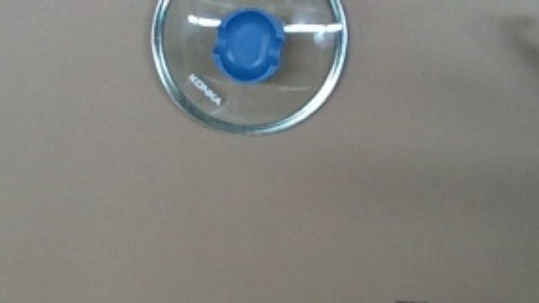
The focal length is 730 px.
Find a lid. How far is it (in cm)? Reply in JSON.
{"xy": [250, 32], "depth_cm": 59.2}
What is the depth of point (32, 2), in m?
0.66
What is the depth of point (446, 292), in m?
0.68
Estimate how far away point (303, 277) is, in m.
0.68
